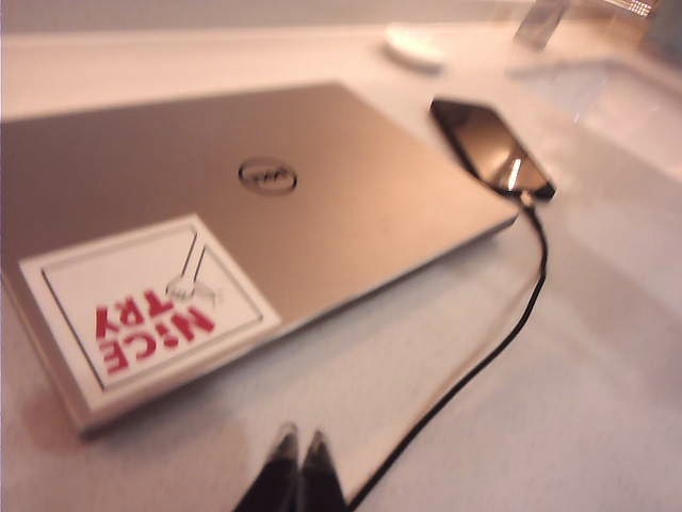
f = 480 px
The remaining forward travel before the fingers are even with the white sticker is 12.6 cm.
Measured at the fingertips, my distance to the phone is 43.4 cm.
Laterally, the laptop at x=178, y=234 lies away from the gripper tips by 8.9 cm left.
Relative to the camera, the laptop sits at a depth of 27.2 cm.
